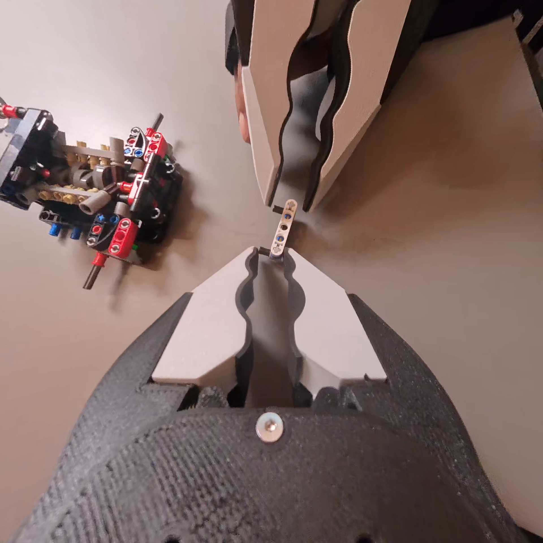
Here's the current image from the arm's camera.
The camera is separated from the point at [274, 5] by 9 cm.
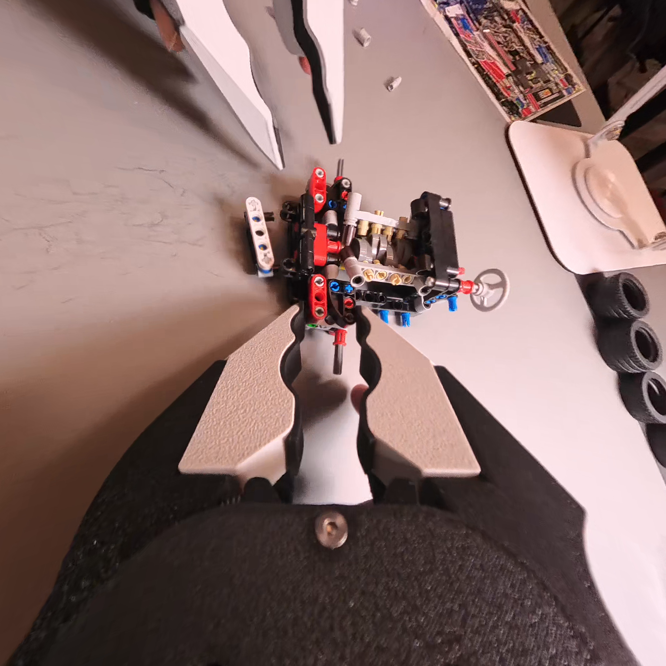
The camera is separated from the instruction booklet at [504, 54] by 32 cm.
